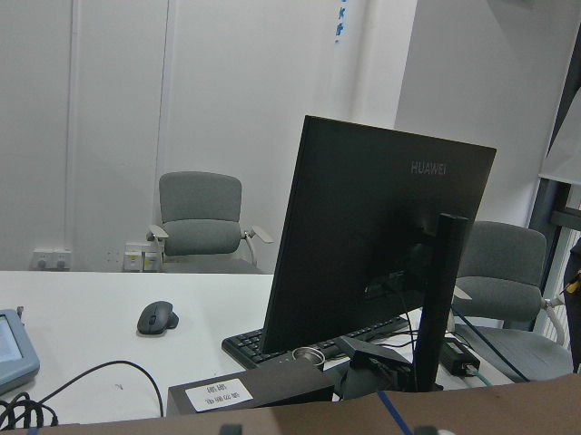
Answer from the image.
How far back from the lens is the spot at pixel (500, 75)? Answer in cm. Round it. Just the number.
199
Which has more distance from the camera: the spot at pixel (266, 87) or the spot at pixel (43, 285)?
spot at pixel (266, 87)
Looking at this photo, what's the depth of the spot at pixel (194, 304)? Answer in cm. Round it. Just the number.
97
